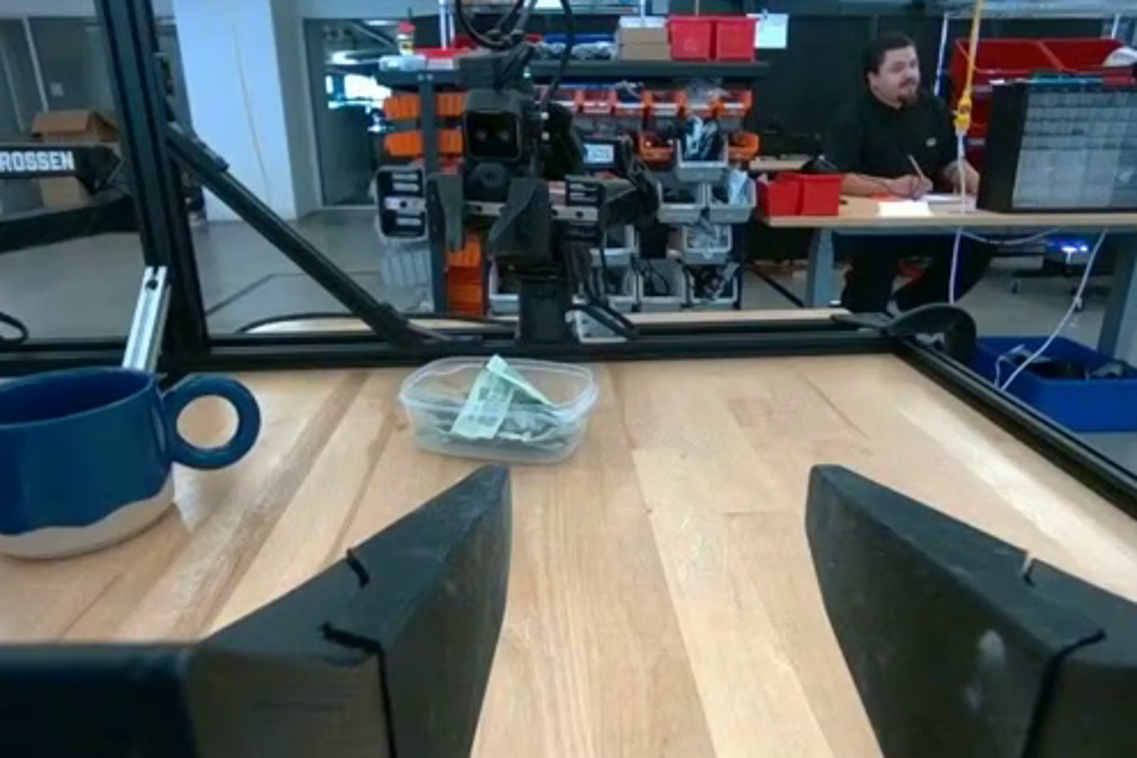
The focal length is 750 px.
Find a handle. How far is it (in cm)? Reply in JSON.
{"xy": [200, 387], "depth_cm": 48.7}
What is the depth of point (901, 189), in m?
2.53
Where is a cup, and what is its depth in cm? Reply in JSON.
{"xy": [67, 442], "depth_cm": 41.1}
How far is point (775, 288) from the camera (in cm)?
345.7
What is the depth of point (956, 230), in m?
2.46
